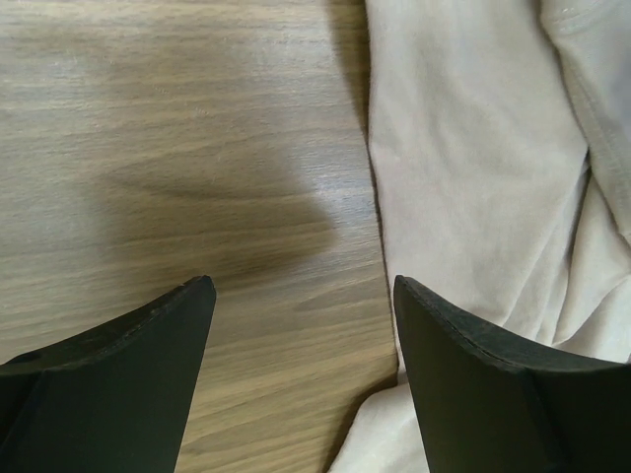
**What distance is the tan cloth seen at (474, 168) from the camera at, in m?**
Roughly 0.183 metres.

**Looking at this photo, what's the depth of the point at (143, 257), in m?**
Roughly 0.145 metres from the viewpoint.

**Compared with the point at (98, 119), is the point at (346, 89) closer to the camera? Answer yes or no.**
no

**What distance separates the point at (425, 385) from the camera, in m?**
0.111 metres.

